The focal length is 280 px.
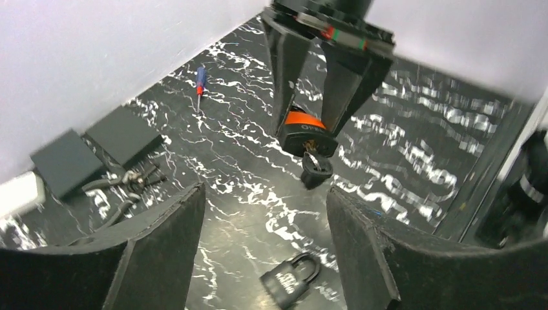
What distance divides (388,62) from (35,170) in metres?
0.72

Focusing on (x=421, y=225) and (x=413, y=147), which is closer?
(x=421, y=225)

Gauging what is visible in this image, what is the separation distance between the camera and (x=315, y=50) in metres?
0.74

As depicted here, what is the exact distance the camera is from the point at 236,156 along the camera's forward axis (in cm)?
56.5

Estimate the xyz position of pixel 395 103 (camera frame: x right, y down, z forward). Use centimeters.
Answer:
(27.4, -11.8, 60.1)

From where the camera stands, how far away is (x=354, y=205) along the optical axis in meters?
0.11

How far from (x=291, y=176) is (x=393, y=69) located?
14.98 inches

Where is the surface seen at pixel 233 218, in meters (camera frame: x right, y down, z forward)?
(-0.062, 0.106, 0.488)

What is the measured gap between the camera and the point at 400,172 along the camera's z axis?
1.651 feet

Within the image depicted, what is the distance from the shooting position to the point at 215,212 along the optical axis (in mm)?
498

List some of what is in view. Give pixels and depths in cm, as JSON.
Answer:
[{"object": "black padlock", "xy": [291, 282], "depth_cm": 39.4}, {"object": "orange padlock", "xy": [302, 121], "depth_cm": 22.6}]

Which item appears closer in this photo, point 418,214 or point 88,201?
point 418,214

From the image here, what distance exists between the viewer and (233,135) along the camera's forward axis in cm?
59.8

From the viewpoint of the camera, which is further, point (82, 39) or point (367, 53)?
point (82, 39)

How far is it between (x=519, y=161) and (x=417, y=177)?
18.3cm

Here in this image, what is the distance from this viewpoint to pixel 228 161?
0.56 meters

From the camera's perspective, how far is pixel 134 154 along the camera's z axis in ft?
1.87

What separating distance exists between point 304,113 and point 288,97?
29 mm
